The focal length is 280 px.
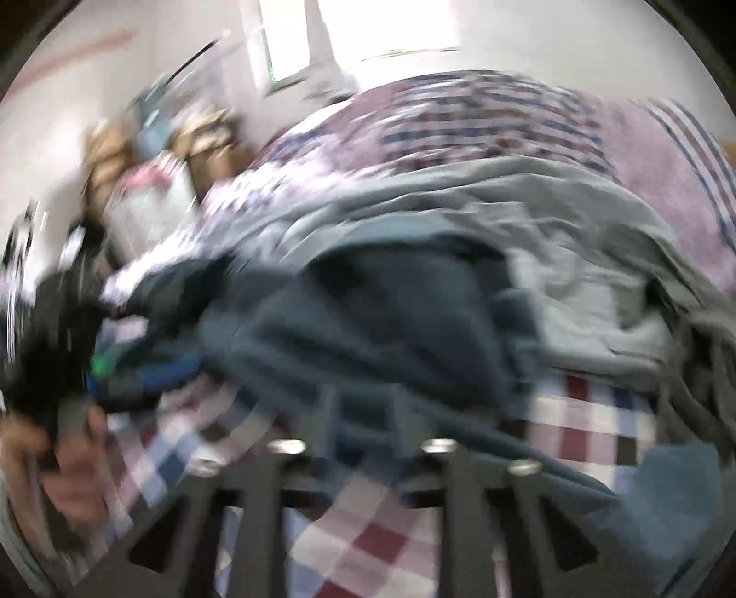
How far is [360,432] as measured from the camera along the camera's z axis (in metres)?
0.161

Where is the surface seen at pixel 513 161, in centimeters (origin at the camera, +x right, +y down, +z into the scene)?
(27.3, -28.8, 40.2)

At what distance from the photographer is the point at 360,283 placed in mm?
189

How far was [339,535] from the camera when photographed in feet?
0.408

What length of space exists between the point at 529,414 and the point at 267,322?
197mm

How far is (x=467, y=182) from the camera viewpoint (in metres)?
0.423

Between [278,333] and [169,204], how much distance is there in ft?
4.280

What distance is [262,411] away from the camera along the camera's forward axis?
0.687 ft

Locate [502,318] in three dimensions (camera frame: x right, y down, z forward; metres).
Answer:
(0.096, -0.001, 0.179)

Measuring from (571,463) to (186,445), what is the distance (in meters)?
0.279

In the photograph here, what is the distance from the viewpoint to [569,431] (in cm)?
14.9

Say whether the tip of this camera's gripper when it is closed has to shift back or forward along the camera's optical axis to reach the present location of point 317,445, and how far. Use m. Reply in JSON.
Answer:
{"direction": "back", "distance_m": 0.049}

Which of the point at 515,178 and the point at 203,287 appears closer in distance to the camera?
the point at 203,287

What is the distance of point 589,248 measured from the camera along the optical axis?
0.312 m

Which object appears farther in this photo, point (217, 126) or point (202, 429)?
point (217, 126)

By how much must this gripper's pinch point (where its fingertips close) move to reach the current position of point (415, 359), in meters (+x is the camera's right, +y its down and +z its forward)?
(0.032, -0.011, 0.047)

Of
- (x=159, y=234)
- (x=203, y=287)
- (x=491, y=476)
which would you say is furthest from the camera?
(x=159, y=234)

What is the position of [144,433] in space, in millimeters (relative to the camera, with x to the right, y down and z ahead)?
(-191, 99, 178)

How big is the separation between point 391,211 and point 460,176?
14.5 centimetres

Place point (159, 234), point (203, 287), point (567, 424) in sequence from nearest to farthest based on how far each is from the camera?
1. point (567, 424)
2. point (203, 287)
3. point (159, 234)

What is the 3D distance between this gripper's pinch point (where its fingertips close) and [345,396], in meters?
0.033

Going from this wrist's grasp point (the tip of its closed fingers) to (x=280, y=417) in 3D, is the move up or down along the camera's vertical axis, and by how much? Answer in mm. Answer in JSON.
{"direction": "down", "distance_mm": 39}

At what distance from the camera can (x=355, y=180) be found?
532 millimetres

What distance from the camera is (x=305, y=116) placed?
1068mm

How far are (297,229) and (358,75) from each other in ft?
3.311

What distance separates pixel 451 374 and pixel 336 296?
91 mm

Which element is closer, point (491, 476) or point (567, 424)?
point (491, 476)
